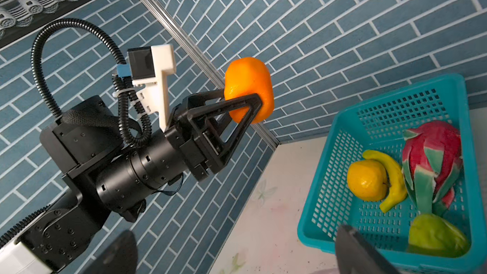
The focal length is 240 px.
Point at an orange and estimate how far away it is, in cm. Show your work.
Position in the image: (247, 74)
Endpoints: (224, 94), (272, 86)
Apparent size = √((272 - 224)² + (94 - 86)²) = 49 px
Actual size ≈ 5.4 cm
Depth = focal length · actual size / apparent size = 240 · 5.4 / 49 = 26.4 cm
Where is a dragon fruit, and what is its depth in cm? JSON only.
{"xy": [431, 153], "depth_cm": 39.0}
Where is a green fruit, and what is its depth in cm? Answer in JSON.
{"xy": [435, 238], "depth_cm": 31.5}
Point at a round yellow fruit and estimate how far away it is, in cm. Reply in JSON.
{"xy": [367, 176], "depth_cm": 46.9}
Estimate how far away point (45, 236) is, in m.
0.23
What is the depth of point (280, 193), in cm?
75.6
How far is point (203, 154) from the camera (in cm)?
24.1
